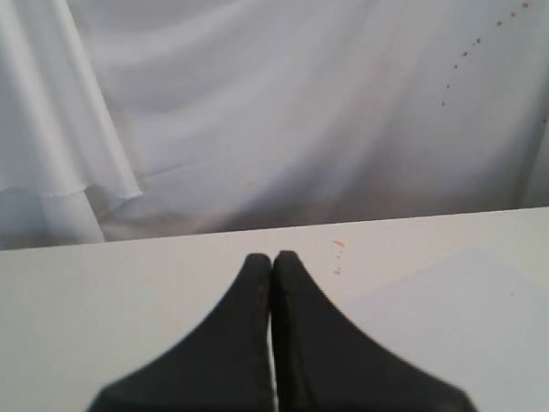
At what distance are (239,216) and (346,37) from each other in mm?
367

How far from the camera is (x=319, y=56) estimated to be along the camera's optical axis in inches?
27.55

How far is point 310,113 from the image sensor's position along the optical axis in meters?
0.747

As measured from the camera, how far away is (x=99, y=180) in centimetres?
77.9

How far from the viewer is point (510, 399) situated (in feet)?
1.445

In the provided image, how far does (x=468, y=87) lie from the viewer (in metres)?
0.756

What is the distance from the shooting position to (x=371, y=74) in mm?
726

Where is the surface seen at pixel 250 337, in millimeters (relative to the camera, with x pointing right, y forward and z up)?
(-4, 79, -23)

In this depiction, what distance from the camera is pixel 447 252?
0.637 meters

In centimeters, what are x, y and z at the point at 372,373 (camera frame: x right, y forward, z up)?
(1.4, 6.7, -2.4)

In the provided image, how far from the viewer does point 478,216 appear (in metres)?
0.706

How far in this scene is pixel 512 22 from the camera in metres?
0.705

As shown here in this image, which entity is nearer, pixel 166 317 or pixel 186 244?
pixel 166 317

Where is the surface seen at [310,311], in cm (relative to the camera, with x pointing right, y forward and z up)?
(0.7, 9.0, -2.1)

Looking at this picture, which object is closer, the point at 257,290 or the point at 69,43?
the point at 257,290

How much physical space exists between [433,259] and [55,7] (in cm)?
63.0

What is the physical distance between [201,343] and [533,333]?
532 millimetres

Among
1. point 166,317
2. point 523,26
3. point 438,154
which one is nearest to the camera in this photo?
point 166,317

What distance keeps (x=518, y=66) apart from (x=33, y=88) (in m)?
0.769

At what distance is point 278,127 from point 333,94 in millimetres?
107

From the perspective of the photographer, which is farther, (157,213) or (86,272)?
(157,213)

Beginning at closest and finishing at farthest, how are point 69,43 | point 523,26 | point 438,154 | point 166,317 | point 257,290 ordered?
point 257,290 → point 166,317 → point 69,43 → point 523,26 → point 438,154

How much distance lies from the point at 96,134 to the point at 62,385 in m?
0.385
